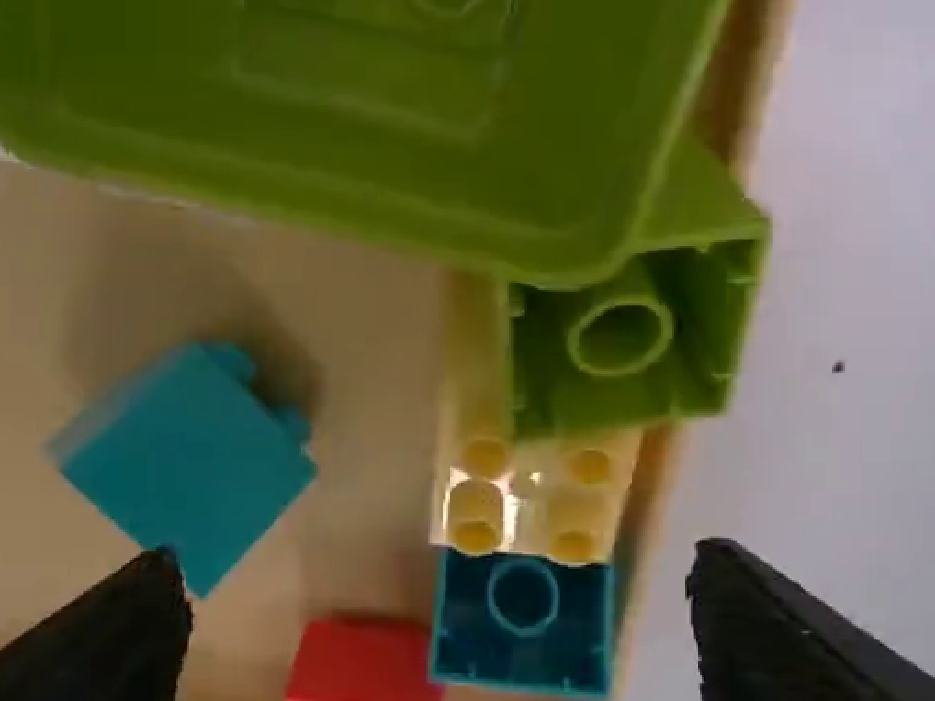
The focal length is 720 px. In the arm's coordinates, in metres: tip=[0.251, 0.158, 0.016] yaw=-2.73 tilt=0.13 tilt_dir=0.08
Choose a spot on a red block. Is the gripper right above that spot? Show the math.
Red block: at (360, 696)
Where the gripper would land: (455, 489)
Offset right in the image ≈ -0.020 m
Offset up in the image ≈ -0.057 m
Image right, in the arm's axes = (cos(yaw), sin(yaw)) = (cos(-2.73), sin(-2.73)) = (-0.916, -0.400)
Image up, in the arm's axes = (-sin(yaw), cos(yaw)) = (0.400, -0.916)
Move = offset right * image right + offset up * image up = -0.020 * (-0.916, -0.400) + (-0.057) * (0.400, -0.916) = (-0.004, 0.060) m
Goal = tip + move = (0.251, 0.158) + (-0.004, 0.060) = (0.247, 0.218) m
Length of the move = sqrt((-0.004)^2 + 0.060^2) = 0.060 m
Lined up (within 0.02 m)? 0.060 >= 0.02, so no
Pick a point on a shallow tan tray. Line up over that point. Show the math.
Shallow tan tray: at (22, 287)
Where the gripper would land: (455, 489)
Offset right in the image ≈ -0.083 m
Offset up in the image ≈ 0.023 m
Image right, in the arm's axes = (cos(yaw), sin(yaw)) = (cos(-2.73), sin(-2.73)) = (-0.916, -0.400)
Image up, in the arm's axes = (-sin(yaw), cos(yaw)) = (0.400, -0.916)
Move = offset right * image right + offset up * image up = -0.083 * (-0.916, -0.400) + 0.023 * (0.400, -0.916) = (0.085, 0.012) m
Goal = tip + move = (0.251, 0.158) + (0.085, 0.012) = (0.336, 0.170) m
Length of the move = sqrt(0.085^2 + 0.012^2) = 0.086 m
Lined up before the move (within 0.02 m)? 0.086 >= 0.02, so no
